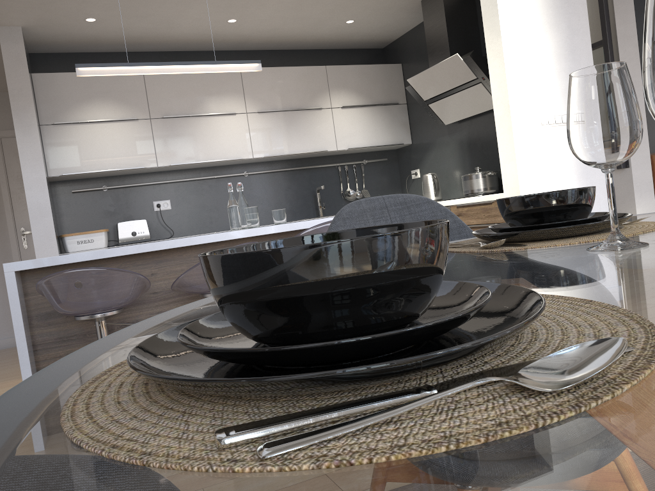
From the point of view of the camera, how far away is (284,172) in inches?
215

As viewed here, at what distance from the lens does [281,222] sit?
3074 mm

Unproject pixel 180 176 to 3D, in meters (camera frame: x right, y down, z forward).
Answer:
(-1.31, -0.62, 5.07)

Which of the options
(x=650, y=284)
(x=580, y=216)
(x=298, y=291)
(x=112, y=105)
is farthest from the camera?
(x=112, y=105)

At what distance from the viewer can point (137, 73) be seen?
9.94 feet

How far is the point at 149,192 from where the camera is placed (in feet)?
16.3

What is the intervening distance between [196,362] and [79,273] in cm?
220

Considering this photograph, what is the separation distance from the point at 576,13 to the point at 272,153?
2.62 m

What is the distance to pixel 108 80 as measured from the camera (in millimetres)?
4544

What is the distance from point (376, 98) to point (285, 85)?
928 mm

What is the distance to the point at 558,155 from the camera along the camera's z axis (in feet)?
12.0

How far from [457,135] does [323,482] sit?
16.5 ft

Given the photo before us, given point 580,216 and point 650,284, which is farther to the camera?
point 580,216

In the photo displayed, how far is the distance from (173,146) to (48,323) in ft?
7.83

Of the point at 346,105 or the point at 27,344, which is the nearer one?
the point at 27,344

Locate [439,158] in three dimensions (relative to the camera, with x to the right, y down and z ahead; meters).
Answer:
(1.04, -0.81, 5.28)

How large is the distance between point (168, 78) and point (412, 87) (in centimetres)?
206

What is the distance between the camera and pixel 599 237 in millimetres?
835

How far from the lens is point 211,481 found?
0.67ft

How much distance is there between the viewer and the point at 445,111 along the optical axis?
4.84 metres

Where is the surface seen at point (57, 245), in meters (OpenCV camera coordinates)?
(-1.97, 0.00, 4.14)

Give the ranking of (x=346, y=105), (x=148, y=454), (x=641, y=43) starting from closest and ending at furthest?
(x=148, y=454) → (x=346, y=105) → (x=641, y=43)

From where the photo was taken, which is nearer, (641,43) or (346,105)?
(346,105)
